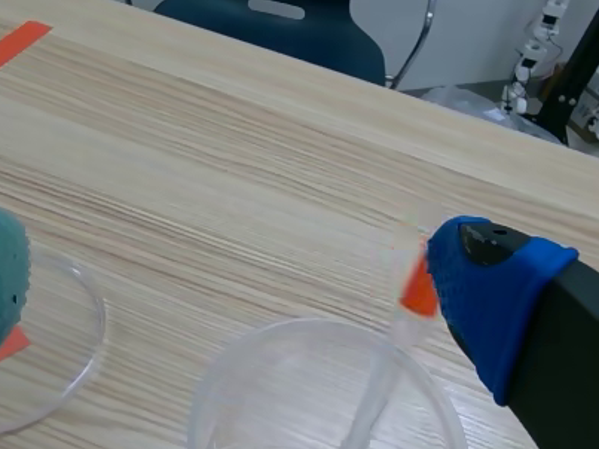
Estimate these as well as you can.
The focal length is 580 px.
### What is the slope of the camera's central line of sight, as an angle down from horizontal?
46 deg

